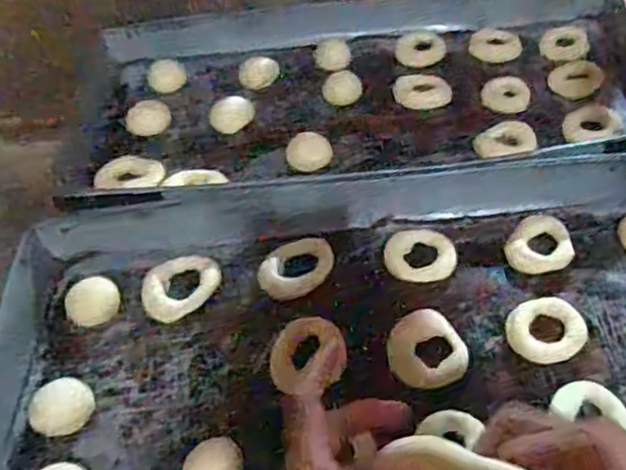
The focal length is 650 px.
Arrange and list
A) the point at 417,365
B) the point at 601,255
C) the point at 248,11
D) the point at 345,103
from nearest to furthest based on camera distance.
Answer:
the point at 417,365, the point at 601,255, the point at 345,103, the point at 248,11

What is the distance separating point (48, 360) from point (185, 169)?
29.0 cm

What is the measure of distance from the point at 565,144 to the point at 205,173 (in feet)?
1.577

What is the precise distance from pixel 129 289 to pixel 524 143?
528 mm

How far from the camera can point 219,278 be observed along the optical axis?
0.797 metres

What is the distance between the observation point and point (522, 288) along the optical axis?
2.332 feet

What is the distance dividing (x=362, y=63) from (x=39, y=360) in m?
0.583

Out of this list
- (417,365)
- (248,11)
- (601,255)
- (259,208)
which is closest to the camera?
(417,365)

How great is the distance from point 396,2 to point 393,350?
685 millimetres

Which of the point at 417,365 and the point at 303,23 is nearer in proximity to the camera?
the point at 417,365

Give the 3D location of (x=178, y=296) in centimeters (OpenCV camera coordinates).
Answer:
(-14.6, 6.9, 79.4)

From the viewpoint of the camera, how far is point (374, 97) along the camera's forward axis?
37.86 inches

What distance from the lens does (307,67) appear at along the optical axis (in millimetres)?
1009

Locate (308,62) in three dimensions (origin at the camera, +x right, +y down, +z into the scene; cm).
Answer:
(-0.2, -26.6, 101.5)

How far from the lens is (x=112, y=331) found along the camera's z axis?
0.792 m

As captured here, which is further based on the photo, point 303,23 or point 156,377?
point 303,23

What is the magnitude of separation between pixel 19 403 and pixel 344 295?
338mm

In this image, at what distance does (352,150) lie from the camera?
90.9cm

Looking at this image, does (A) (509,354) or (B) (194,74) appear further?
(B) (194,74)

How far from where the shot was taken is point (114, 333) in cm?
79.0

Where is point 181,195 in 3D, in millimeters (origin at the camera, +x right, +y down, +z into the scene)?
(-164, -53, 896)

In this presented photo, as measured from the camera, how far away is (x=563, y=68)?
3.109ft

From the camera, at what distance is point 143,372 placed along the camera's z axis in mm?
752
